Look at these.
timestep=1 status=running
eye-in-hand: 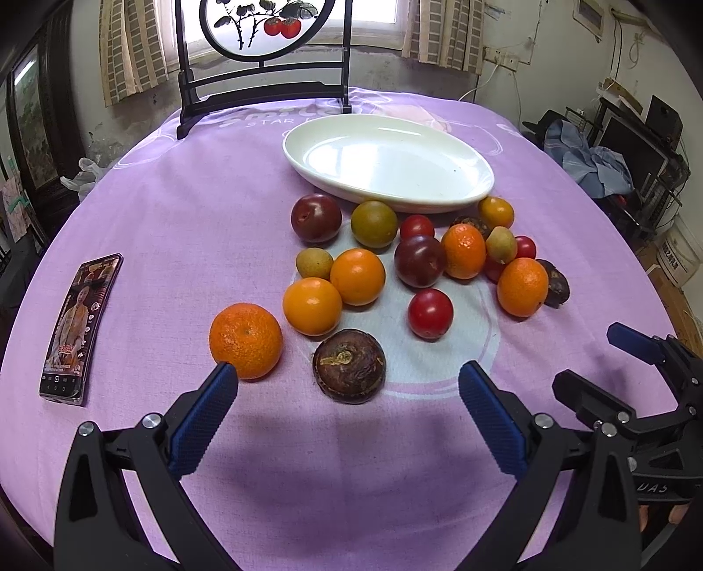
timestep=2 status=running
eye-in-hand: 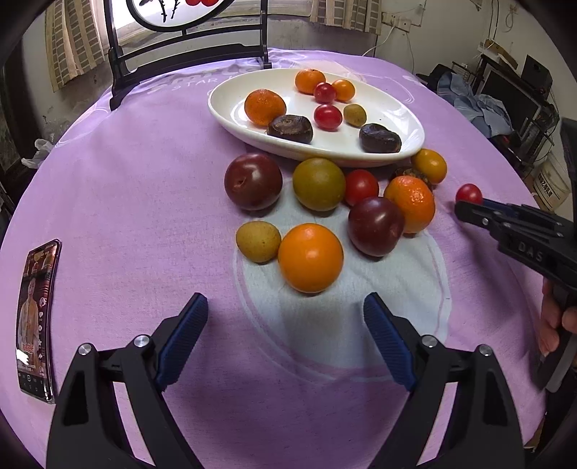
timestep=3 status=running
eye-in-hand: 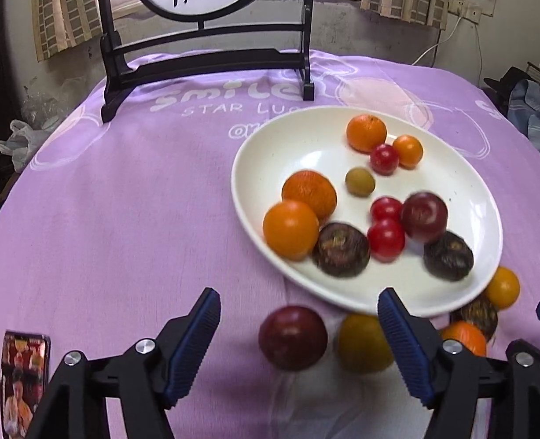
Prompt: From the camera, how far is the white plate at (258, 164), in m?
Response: 0.251

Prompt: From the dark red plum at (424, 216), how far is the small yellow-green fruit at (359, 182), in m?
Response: 0.076

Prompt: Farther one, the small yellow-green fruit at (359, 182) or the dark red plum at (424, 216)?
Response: small yellow-green fruit

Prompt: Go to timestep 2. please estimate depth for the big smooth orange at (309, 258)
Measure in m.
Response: 0.111

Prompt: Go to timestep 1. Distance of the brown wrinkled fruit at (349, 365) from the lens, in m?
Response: 0.139

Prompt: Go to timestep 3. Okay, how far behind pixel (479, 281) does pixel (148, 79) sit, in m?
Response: 0.252

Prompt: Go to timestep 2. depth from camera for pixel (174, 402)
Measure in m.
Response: 0.089

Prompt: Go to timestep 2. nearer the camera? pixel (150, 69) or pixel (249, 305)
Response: pixel (249, 305)

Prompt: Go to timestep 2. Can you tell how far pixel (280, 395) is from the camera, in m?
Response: 0.097

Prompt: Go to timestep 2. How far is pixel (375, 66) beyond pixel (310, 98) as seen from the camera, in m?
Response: 0.146

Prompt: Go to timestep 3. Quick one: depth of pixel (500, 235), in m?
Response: 0.174

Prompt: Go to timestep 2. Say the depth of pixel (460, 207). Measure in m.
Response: 0.151

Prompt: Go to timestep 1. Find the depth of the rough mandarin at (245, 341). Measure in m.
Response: 0.136

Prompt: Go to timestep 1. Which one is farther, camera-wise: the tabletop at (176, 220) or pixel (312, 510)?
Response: tabletop at (176, 220)

